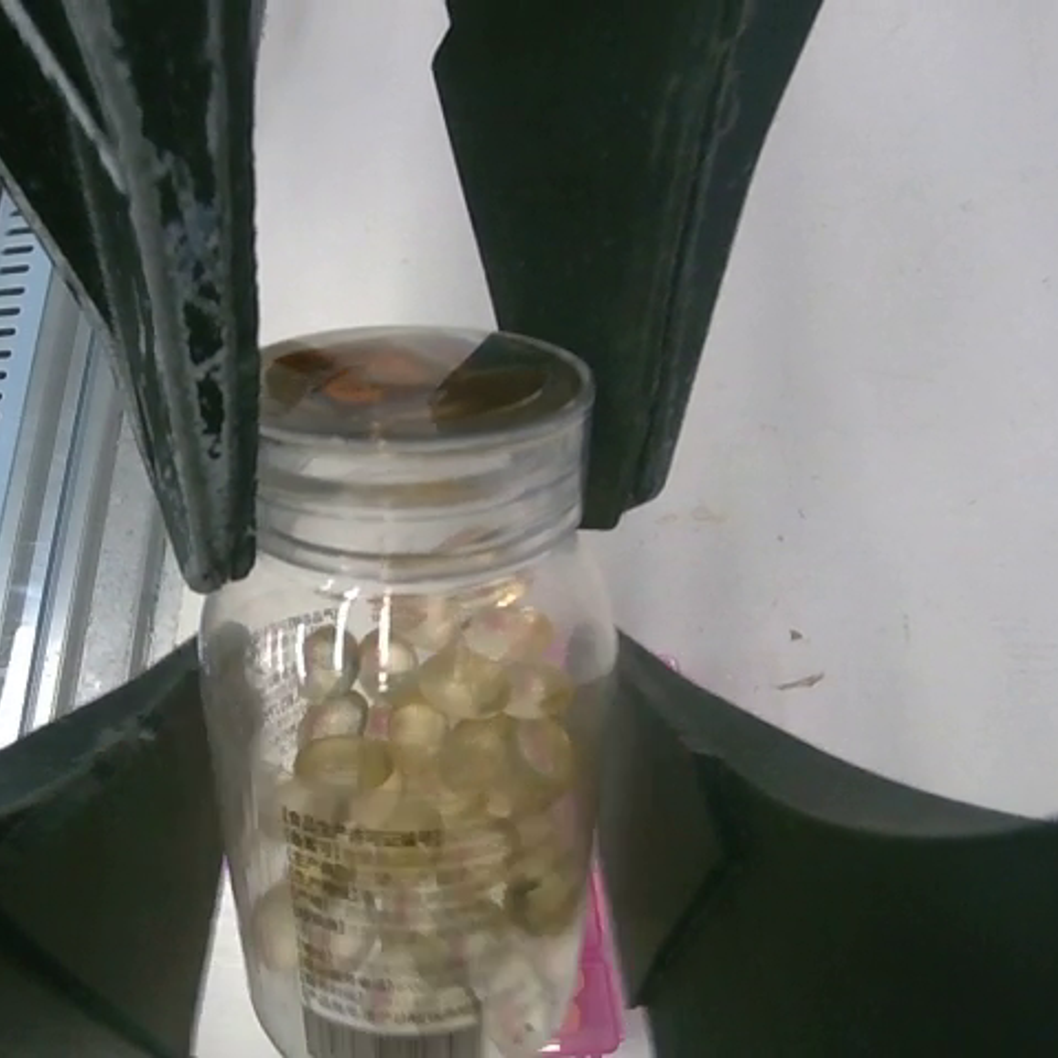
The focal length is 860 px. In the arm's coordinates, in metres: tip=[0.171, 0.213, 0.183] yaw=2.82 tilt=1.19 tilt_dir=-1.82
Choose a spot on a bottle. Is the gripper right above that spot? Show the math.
Bottle: pixel (411, 655)
Where the gripper would land: (414, 636)
Gap right in the image ≈ 0.012 m
Gap up in the image ≈ -0.014 m
Image right, in the arm's axes = (cos(yaw), sin(yaw)) = (cos(2.82), sin(2.82)) = (-0.949, 0.316)
Image up, in the arm's axes = (-sin(yaw), cos(yaw)) = (-0.316, -0.949)
Move = gap right × image right + gap up × image up = 0.012 × (-0.949, 0.316) + (-0.014) × (-0.316, -0.949) = (-0.007, 0.017) m
Target = tip + move = (0.171, 0.213) + (-0.007, 0.017) = (0.164, 0.230) m
Length of the move = √((-0.007)² + 0.017²) = 0.018 m
Lined up (within 0.02 m)? 0.018 < 0.02, so yes
